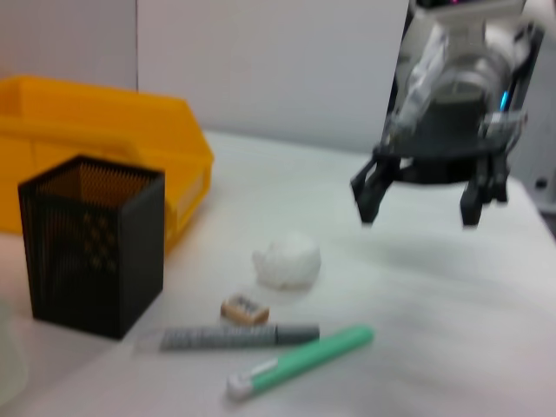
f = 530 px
(1) Which would take less wrapping paper to cover completely, the eraser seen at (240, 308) or the pen holder seen at (93, 212)?
Solution: the eraser
(2) If a gripper carried one of them right in front of its camera, which would leave less of the scene visible, the pen holder seen at (93, 212) or the eraser?
Solution: the pen holder
